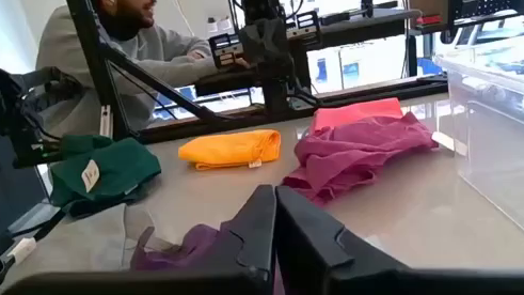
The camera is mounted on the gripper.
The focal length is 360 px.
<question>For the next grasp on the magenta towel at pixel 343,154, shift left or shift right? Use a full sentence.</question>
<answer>With respect to the fingers, the magenta towel at pixel 343,154 is located on the right.</answer>
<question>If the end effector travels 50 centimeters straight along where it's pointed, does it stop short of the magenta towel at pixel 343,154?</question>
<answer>no</answer>
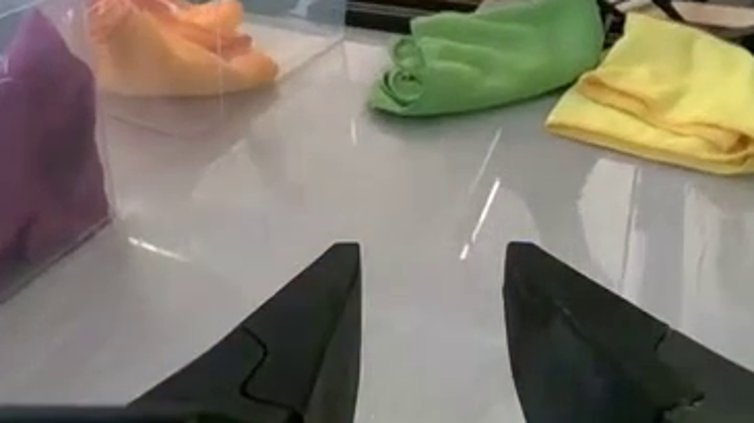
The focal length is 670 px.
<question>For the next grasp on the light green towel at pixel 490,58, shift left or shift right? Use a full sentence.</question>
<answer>With respect to the fingers, the light green towel at pixel 490,58 is located on the right.</answer>
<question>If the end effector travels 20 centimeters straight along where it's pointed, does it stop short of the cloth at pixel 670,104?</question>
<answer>yes</answer>
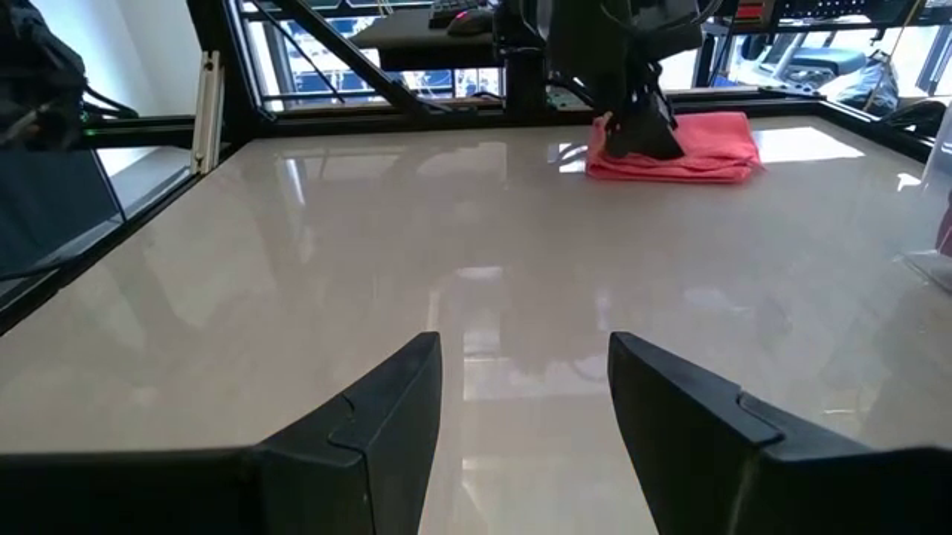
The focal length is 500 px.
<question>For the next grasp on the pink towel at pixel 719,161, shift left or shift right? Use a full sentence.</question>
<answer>With respect to the fingers, the pink towel at pixel 719,161 is located on the right.</answer>
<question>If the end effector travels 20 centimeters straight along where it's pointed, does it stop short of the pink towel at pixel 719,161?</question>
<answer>yes</answer>
